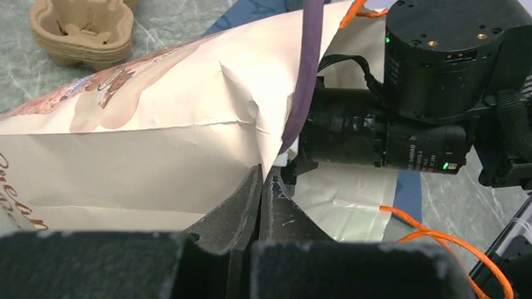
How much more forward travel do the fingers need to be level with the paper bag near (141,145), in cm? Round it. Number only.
2
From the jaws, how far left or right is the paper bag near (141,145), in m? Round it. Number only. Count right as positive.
-0.06
